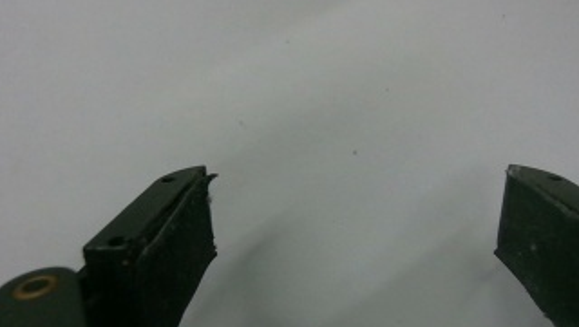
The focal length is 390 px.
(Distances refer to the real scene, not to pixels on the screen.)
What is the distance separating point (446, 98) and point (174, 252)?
10.4 centimetres

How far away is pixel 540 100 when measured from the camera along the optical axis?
128 millimetres

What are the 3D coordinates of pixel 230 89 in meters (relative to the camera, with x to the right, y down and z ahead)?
(-0.022, -0.028, 0.150)

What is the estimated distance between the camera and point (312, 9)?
0.537 feet

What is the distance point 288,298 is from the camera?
0.112 m

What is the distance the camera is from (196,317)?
11.4cm

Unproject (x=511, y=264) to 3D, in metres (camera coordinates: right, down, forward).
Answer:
(0.060, 0.027, 0.101)

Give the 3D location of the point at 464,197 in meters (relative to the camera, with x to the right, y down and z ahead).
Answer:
(0.054, 0.011, 0.117)

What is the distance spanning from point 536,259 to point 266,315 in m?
0.071

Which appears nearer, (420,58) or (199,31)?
(420,58)

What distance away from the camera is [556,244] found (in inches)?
2.75

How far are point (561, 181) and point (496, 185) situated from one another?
43mm

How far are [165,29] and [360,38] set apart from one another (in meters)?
0.083

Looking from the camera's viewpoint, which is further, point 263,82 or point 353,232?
point 263,82

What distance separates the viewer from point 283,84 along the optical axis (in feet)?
0.486

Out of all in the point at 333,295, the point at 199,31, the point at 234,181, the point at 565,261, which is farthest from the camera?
the point at 199,31

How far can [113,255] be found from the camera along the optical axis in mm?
66

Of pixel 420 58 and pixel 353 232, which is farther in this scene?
pixel 420 58

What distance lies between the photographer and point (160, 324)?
7.3 centimetres

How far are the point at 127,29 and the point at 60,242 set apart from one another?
9.3cm

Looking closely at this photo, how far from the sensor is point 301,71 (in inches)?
5.89

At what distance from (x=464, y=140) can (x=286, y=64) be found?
0.072 meters

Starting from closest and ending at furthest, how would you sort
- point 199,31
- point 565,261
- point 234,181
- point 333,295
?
point 565,261 < point 333,295 < point 234,181 < point 199,31
